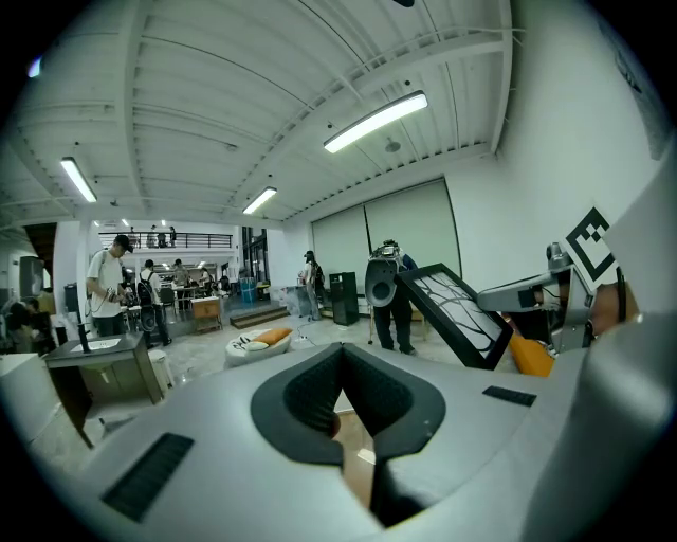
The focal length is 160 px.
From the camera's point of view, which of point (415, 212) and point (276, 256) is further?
point (276, 256)

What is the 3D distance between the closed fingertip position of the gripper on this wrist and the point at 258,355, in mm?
2090

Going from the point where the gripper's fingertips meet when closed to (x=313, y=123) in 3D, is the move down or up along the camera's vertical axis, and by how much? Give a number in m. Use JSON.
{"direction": "up", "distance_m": 1.643}

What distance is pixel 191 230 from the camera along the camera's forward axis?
537.3 cm

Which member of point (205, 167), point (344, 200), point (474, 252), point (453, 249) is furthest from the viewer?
point (344, 200)

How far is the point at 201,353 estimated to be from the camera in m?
1.929

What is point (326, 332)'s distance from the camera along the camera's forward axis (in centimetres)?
280.6

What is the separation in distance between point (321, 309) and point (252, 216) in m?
3.185

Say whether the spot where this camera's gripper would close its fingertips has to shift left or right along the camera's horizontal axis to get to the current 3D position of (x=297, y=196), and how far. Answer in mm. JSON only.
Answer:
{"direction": "left", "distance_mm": 968}

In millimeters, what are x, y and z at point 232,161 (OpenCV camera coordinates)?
(-1606, -1587, 1866)

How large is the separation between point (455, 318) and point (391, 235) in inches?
129.67

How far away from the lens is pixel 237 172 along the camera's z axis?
2.139 meters

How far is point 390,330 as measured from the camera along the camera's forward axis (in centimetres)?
263.7

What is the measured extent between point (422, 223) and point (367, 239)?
1.224m

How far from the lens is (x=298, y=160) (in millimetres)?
2211

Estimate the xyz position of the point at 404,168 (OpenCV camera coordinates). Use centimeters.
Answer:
(124.1, -189.0, 266.0)

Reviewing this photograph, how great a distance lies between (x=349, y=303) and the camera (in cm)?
315.7

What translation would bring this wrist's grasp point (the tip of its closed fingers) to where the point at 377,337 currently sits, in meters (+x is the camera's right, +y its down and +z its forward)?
(0.586, 1.056, 2.281)

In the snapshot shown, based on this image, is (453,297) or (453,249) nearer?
(453,297)

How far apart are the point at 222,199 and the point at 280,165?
1676 mm

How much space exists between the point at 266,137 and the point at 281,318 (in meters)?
3.858

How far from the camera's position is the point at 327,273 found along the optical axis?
4.306m

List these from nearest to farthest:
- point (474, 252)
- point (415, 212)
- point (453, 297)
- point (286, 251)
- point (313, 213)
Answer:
point (453, 297) < point (474, 252) < point (415, 212) < point (313, 213) < point (286, 251)

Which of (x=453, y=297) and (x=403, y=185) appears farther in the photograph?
(x=403, y=185)

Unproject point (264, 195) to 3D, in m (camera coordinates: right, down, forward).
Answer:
(-1.300, -1.259, 2.504)

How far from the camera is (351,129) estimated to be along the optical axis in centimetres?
135.0

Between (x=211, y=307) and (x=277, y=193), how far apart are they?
2924 mm
